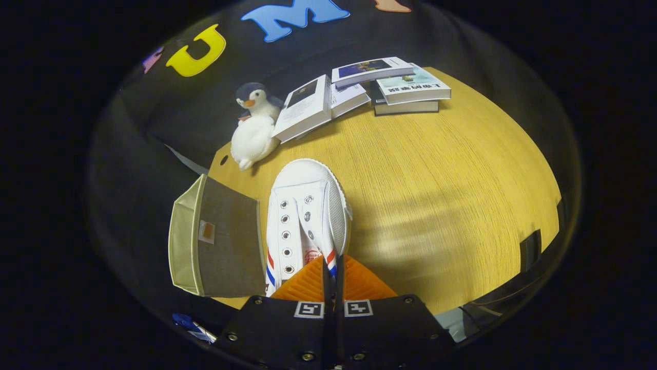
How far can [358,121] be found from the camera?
0.40 metres

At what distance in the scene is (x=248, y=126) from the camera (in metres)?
0.42

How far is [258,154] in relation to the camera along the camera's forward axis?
0.44 meters

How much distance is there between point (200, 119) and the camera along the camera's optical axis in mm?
627

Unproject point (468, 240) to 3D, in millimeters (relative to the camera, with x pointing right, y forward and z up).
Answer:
(221, 197, -92)

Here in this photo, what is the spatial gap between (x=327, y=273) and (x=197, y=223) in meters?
0.24

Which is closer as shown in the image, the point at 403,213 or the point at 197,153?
the point at 403,213

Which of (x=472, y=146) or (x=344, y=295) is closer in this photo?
(x=344, y=295)

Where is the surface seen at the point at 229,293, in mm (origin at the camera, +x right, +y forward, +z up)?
(-180, 199, -203)

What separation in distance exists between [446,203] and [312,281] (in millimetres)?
255

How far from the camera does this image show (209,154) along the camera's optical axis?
884 mm

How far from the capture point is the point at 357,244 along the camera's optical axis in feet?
0.91

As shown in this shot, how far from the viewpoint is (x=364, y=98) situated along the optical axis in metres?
0.37

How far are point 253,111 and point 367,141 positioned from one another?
39.6 centimetres

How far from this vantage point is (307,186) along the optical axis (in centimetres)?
16.3

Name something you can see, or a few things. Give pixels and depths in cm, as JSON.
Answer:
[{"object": "books", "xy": [360, 92], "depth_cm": 35.6}, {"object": "penguin", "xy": [254, 127], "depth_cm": 41.5}, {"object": "box", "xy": [218, 241], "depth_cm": 23.8}, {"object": "shoe", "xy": [307, 216], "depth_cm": 14.9}]

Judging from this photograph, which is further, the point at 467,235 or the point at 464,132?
the point at 464,132

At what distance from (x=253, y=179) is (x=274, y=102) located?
298 millimetres
